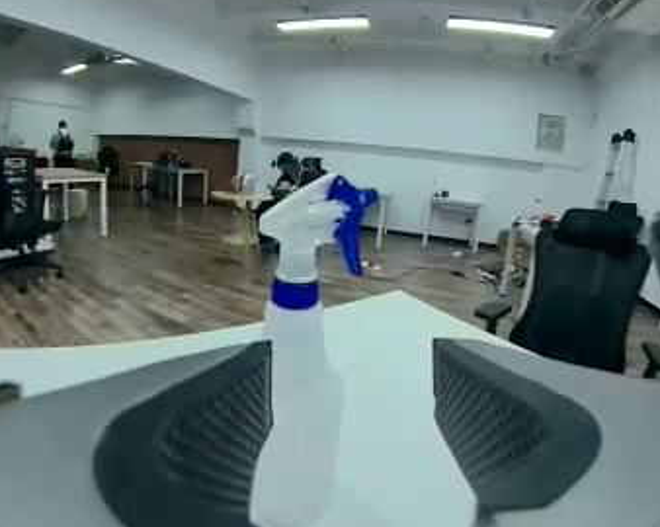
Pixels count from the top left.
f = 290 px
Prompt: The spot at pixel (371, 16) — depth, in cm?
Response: 296 centimetres

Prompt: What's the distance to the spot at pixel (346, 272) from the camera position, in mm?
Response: 2969 millimetres

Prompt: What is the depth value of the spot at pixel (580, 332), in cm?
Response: 94 centimetres

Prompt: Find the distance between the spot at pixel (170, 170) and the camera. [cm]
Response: 499 centimetres

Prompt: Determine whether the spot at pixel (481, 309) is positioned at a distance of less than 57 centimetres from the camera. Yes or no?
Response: no

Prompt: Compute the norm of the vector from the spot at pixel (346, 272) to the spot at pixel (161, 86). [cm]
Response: 558 centimetres

